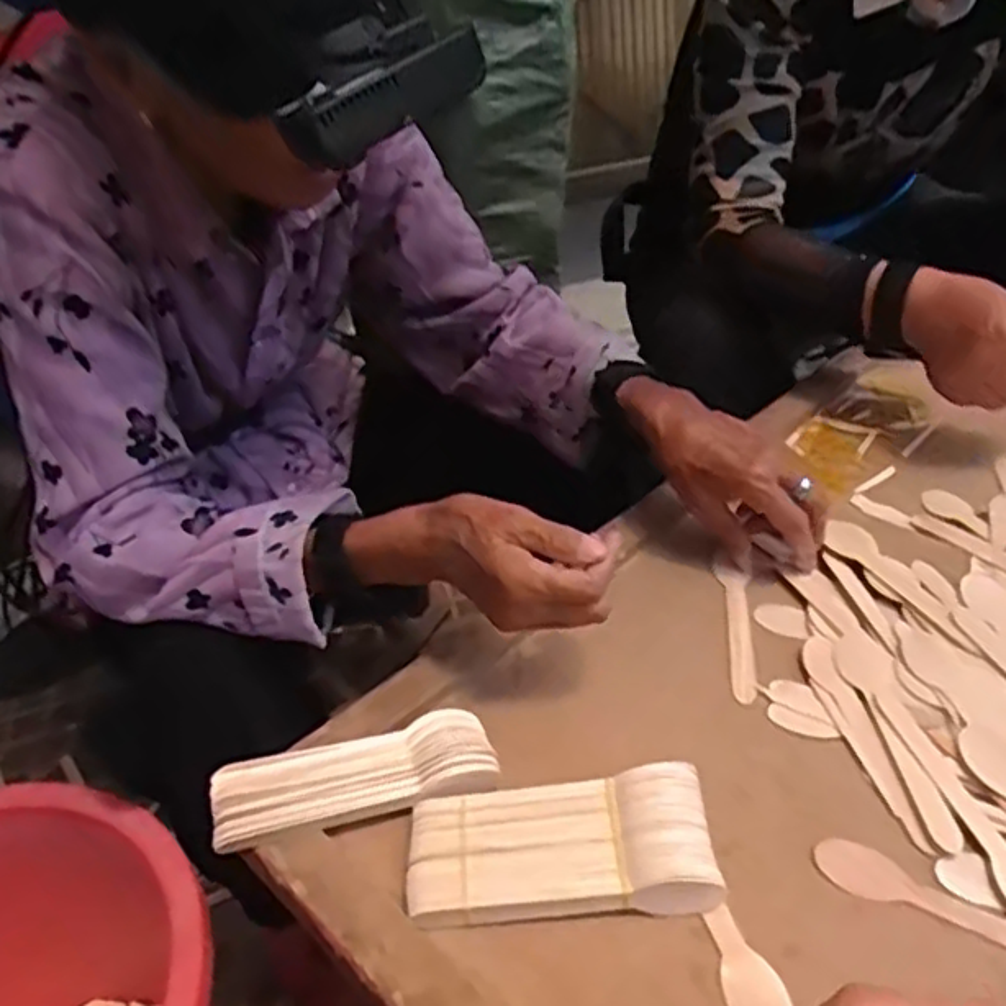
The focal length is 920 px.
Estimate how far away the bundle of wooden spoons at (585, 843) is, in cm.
48.6
